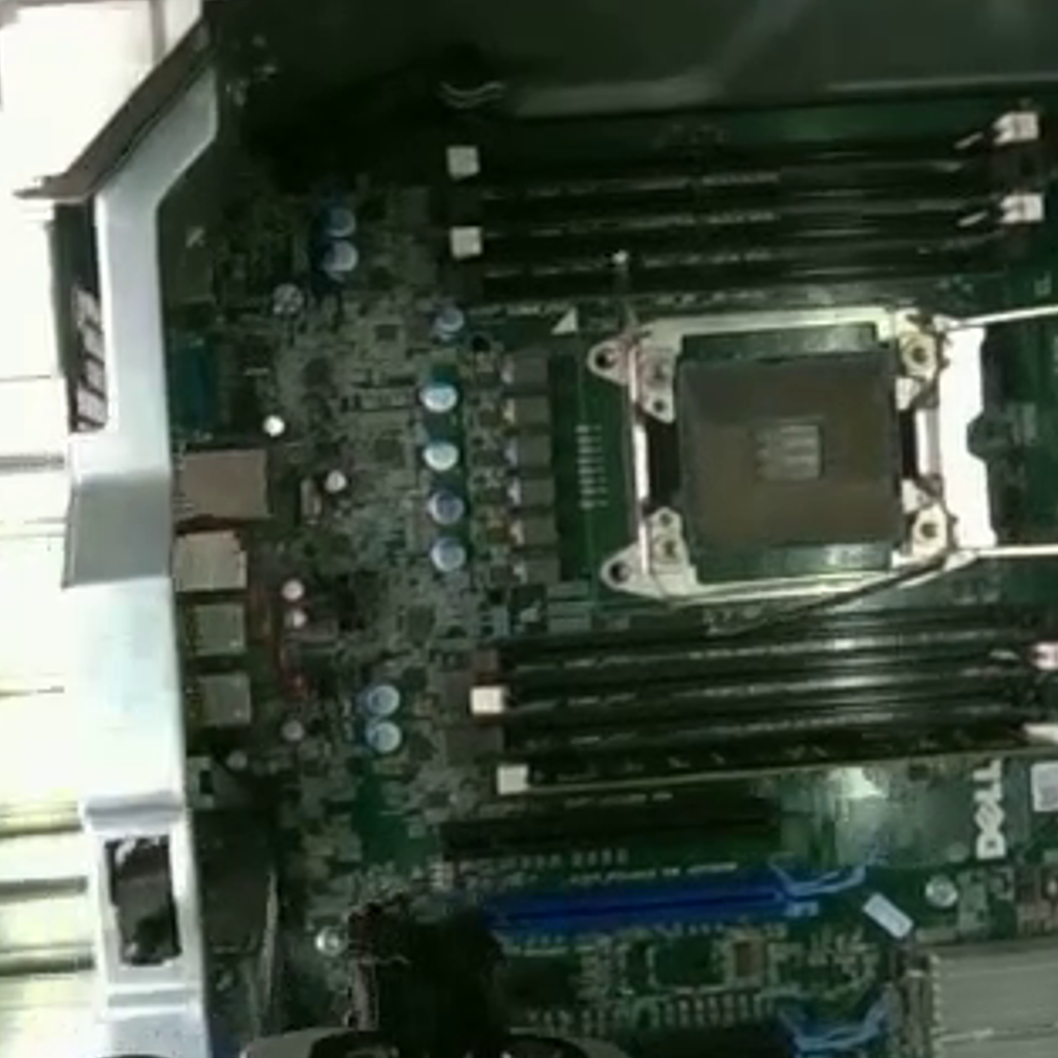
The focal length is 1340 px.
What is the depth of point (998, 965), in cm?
35.1
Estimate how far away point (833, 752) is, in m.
0.35
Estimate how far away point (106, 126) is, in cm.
20.4
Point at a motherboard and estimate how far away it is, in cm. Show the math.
Pixel: (741, 535)
Edges: (728, 114), (756, 1033)
Size in pixels = sqrt((756 - 728)**2 + (1033 - 114)**2) = 919 px
Physical size ~ 24.7 cm
Depth = focal length * physical size / size in pixels = 1340 * 24.7 / 919 = 36.0 cm
